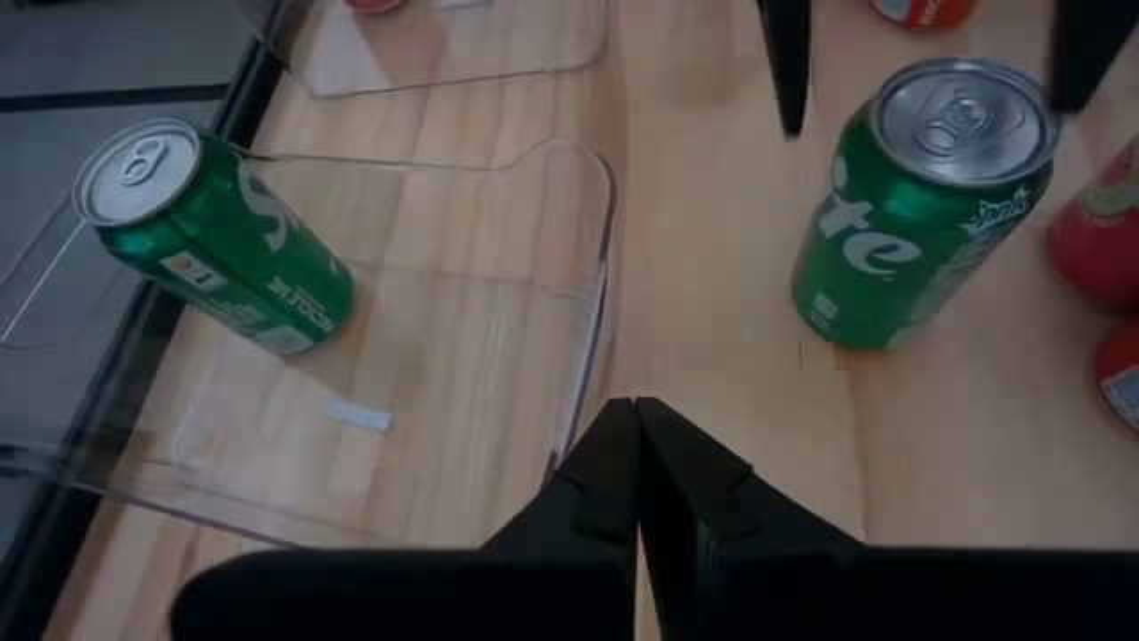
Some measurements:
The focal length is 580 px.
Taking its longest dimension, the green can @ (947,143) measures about 12.6 cm.
